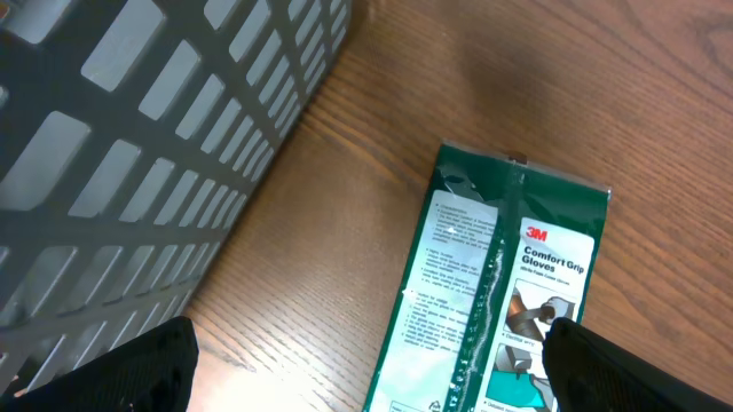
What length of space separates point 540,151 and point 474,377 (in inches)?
7.20

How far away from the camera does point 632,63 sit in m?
0.313

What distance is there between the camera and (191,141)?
0.154 metres

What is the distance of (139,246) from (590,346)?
0.169 metres

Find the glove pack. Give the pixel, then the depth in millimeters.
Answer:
[503, 285], 273 millimeters

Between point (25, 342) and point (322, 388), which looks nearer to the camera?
point (25, 342)

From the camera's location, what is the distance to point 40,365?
5.37 inches

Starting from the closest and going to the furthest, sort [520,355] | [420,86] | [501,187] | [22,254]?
[22,254] → [520,355] → [501,187] → [420,86]

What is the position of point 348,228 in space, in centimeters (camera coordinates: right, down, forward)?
(-1.7, 1.7, 29.7)

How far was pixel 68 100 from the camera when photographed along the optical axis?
0.092m

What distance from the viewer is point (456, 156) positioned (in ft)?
0.984

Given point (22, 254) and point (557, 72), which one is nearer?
point (22, 254)

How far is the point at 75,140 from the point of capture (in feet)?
0.327

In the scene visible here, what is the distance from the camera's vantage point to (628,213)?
295mm

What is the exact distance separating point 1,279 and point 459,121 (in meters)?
0.285

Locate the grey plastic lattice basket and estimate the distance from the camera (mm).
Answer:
(136,136), 122 mm

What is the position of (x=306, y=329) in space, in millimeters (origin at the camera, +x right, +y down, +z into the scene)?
(-49, 95, 287)

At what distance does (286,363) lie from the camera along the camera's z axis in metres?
0.283

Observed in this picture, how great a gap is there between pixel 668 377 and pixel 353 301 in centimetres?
23.9
